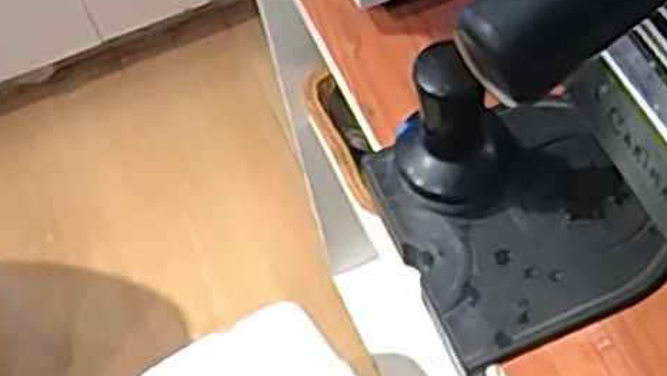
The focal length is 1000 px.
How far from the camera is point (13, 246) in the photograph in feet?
5.27

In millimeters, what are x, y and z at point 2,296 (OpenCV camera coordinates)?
(-499, 163, 1562)

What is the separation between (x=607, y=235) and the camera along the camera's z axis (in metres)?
0.47

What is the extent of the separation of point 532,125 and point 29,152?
52.17 inches

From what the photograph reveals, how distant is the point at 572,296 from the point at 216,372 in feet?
2.40

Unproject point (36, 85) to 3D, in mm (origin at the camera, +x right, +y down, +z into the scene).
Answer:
(-507, -177, 1743)

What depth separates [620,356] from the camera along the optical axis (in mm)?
446

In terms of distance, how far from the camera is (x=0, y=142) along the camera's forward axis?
5.597ft

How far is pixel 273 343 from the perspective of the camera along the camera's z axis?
112.9 cm

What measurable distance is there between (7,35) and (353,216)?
0.69m

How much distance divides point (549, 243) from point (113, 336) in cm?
114.3

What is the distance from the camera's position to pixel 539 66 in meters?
0.28

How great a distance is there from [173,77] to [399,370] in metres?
0.71

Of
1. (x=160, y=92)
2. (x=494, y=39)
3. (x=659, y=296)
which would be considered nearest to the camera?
(x=494, y=39)

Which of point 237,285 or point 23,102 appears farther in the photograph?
point 23,102

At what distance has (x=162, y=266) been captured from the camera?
160.2cm

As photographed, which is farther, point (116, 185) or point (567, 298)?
point (116, 185)

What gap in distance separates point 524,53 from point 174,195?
1415 millimetres

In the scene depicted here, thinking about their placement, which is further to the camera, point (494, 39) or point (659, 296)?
point (659, 296)

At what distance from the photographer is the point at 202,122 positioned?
1708 mm

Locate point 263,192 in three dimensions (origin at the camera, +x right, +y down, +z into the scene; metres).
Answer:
(-0.112, 0.006, 1.623)

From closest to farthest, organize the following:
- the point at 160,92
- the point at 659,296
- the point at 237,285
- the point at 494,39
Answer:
the point at 494,39 → the point at 659,296 → the point at 237,285 → the point at 160,92

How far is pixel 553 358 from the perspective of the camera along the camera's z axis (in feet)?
1.47
